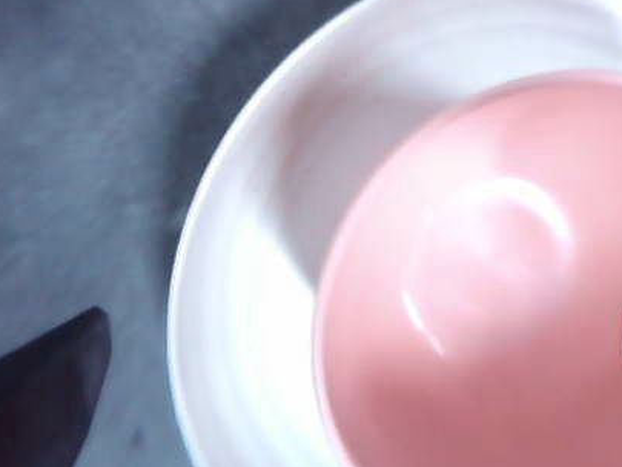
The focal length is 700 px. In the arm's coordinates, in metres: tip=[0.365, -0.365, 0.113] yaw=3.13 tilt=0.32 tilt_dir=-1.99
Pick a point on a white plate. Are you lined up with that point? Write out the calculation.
White plate: at (479, 20)
Spot straight below the gripper: (346, 257)
Offset right in the image ≈ 0.037 m
Offset up in the image ≈ 0.062 m
Image right, in the arm's axes = (cos(yaw), sin(yaw)) = (cos(3.13), sin(3.13)) = (-1.000, 0.012)
Image up, in the arm's axes = (-sin(yaw), cos(yaw)) = (-0.012, -1.000)
Move = offset right × image right + offset up × image up = 0.037 × (-1.000, 0.012) + 0.062 × (-0.012, -1.000) = (-0.038, -0.062) m
Target = tip + move = (0.365, -0.365) + (-0.038, -0.062) = (0.327, -0.427) m
Length of the move = √((-0.038)² + (-0.062)²) = 0.073 m
Lined up (within 0.02 m)? 0.073 ≥ 0.02, so no
